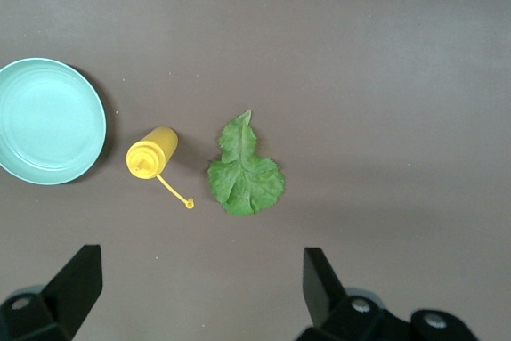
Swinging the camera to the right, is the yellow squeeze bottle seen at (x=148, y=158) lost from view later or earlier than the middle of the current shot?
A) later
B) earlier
B) earlier
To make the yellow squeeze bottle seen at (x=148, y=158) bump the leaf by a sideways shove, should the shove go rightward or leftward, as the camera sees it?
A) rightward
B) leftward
A) rightward
